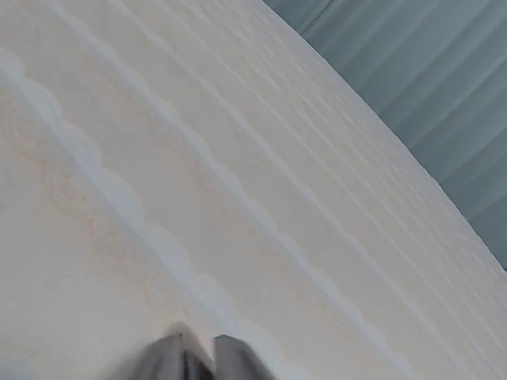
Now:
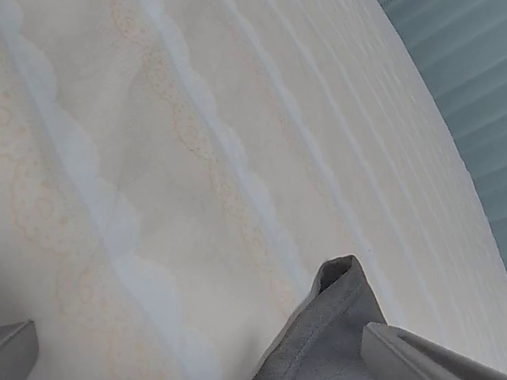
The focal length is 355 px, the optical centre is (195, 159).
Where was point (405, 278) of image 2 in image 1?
[372, 378]
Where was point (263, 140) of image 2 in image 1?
[42, 276]
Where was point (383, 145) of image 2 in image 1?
[312, 195]
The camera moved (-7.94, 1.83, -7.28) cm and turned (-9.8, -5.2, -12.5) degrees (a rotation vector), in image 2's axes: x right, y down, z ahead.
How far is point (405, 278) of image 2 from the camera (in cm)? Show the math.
In image 1: (372, 378)
Lens distortion: too large to triangulate
Estimated depth ≈ 25.2 cm
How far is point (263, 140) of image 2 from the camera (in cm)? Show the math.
In image 1: (42, 276)
Lens distortion: too large to triangulate
Estimated depth ≈ 18.5 cm
